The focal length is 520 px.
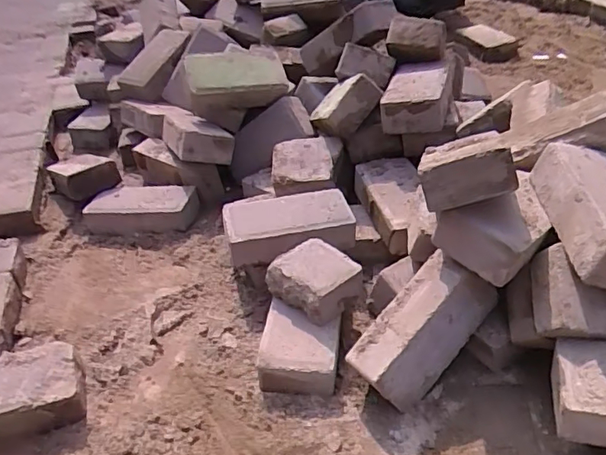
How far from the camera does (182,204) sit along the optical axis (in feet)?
3.312

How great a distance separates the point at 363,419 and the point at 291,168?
480mm

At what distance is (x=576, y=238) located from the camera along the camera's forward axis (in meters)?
0.590

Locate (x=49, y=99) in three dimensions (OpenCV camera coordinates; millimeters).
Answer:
(-717, -361, 1465)

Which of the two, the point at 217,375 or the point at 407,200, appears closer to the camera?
the point at 217,375

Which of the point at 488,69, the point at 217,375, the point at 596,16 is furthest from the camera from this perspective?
the point at 596,16

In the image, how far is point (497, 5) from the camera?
6.081 feet

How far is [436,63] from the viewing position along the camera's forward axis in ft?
3.163

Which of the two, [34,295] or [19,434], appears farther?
[34,295]

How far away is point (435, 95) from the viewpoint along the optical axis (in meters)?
0.876

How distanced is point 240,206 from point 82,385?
359 mm

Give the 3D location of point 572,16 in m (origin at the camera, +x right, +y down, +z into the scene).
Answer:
(0.857, -0.670, 1.647)

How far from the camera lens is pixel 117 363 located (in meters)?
0.762

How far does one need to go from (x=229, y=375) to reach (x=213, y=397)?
41 mm

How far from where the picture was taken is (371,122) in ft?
3.078

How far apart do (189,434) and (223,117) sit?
64.5cm

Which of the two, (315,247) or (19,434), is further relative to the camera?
(315,247)

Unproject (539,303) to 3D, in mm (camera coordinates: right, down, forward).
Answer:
(289, 93, 635)

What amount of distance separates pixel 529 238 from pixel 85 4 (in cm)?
251.7

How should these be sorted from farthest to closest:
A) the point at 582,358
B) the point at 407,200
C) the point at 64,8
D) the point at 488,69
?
the point at 64,8 > the point at 488,69 > the point at 407,200 > the point at 582,358

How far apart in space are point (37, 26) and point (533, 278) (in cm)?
214.2

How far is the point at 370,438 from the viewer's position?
65.6cm

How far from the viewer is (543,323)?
62.5cm
